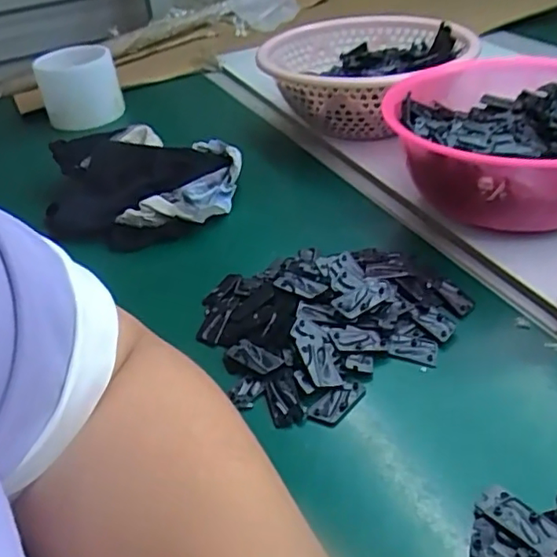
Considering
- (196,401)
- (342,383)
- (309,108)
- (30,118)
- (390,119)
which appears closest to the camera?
(196,401)

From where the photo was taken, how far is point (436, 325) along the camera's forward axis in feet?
1.221

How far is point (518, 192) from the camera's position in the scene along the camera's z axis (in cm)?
38.4

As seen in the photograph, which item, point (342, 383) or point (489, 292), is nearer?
point (342, 383)

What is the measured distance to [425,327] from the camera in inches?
14.70

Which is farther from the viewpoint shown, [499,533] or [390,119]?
[390,119]

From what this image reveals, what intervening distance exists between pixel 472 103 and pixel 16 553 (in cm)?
45.8

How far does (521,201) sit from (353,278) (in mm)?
118

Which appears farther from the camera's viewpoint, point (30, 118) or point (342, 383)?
point (30, 118)

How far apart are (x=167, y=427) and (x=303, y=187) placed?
0.358 metres

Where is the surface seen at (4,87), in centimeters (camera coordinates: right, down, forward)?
(-37.6, -26.2, 83.8)

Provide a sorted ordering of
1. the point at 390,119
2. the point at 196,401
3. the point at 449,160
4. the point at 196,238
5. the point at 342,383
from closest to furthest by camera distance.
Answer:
the point at 196,401 < the point at 342,383 < the point at 449,160 < the point at 390,119 < the point at 196,238

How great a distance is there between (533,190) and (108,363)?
27.8 cm

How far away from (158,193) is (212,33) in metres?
0.537

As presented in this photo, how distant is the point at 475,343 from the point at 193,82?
56.3 cm

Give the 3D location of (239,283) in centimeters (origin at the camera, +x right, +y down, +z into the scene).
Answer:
(-2.8, 0.4, 42.9)

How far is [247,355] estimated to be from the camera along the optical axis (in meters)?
0.373

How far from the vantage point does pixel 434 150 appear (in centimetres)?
38.7

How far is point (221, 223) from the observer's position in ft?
1.672

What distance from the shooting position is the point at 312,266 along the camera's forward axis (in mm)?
421

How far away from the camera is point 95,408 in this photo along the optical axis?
0.250 m

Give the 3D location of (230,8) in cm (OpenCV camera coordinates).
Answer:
(-7.4, -42.0, 95.1)

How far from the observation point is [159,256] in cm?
50.1
